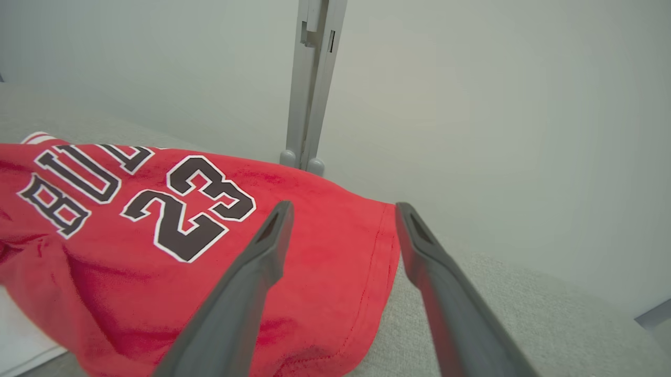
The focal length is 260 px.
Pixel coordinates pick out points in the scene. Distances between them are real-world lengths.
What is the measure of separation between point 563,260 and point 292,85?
2.393 ft

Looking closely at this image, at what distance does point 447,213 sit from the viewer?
59.7 cm

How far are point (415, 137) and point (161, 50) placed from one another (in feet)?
1.91

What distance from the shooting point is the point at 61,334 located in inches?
5.03

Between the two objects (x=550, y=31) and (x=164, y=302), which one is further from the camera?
(x=550, y=31)

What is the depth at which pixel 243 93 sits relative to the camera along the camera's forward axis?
22.26 inches

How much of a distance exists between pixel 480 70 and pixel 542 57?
0.09 m

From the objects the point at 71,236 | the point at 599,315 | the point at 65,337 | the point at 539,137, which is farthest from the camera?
the point at 539,137

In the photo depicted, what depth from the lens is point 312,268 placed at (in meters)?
0.21

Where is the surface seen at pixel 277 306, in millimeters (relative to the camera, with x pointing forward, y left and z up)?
(172, 38, -80)

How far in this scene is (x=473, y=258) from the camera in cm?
29.5

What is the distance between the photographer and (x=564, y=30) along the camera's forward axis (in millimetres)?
373

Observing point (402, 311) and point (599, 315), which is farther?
point (599, 315)

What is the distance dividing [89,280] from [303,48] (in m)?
0.47

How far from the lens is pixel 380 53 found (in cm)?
45.7

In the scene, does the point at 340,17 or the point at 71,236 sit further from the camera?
the point at 340,17

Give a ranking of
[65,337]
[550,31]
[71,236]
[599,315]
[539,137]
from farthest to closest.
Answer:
1. [539,137]
2. [550,31]
3. [599,315]
4. [71,236]
5. [65,337]

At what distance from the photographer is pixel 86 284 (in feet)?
0.50

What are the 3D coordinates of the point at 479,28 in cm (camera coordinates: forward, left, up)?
(40.1, -22.9, 25.2)

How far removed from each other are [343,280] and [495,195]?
1.556 ft

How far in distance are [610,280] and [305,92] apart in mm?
827

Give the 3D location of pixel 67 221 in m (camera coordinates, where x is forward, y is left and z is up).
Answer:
(0.182, 0.197, -0.026)

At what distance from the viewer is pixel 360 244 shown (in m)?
0.25
